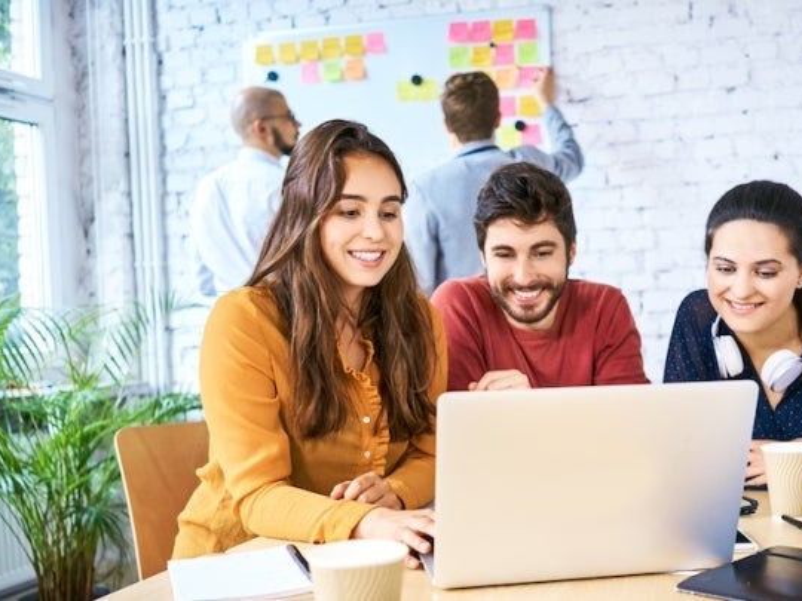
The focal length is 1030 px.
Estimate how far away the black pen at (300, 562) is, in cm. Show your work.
Edges: (288, 545), (310, 576)
Real size across the view ≈ 4.7 cm
Apparent size = √((310 − 288)² + (576 − 545)²) = 38 px
Distance from the camera = focal length × real size ÷ apparent size = 1030 × 4.7 ÷ 38 = 127.4 cm
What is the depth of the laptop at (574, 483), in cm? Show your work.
Edges: (436, 487), (745, 473)
Real size across the view ≈ 33.5 cm
Apparent size = √((745 − 436)² + (487 − 473)²) = 309 px
Distance from the camera = focal length × real size ÷ apparent size = 1030 × 33.5 ÷ 309 = 111.7 cm
